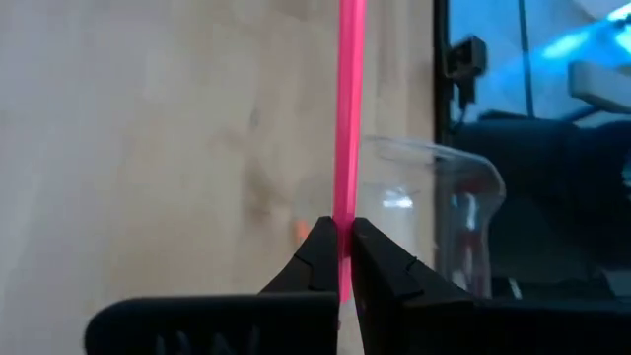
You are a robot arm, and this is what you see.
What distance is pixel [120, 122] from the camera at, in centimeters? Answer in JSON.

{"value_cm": 25.4}

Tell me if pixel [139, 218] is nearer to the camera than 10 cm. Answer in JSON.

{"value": false}

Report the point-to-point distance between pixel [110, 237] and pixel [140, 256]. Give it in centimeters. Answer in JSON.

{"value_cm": 2.6}

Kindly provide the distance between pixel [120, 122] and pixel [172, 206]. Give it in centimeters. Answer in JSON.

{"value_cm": 7.8}

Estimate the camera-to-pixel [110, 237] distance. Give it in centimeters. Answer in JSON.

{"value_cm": 23.8}

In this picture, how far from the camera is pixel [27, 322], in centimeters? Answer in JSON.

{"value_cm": 21.0}

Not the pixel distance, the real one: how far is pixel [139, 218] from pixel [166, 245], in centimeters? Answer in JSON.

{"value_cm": 2.9}

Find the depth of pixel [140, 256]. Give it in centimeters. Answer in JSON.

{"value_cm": 24.5}

